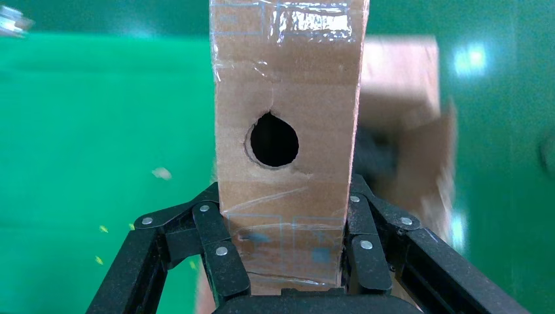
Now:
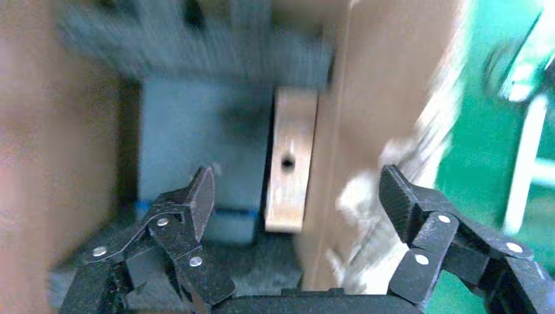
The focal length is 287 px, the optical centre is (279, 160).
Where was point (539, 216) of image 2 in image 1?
out of view
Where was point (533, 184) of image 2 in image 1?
out of view
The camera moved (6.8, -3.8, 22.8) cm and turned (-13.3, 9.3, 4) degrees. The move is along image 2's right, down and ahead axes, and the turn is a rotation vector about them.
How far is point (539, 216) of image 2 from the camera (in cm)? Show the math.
Same point in image 1: out of view, so can't triangulate
Depth ≈ 43.1 cm
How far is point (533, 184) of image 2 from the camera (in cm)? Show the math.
Same point in image 1: out of view, so can't triangulate
Depth ≈ 41.4 cm
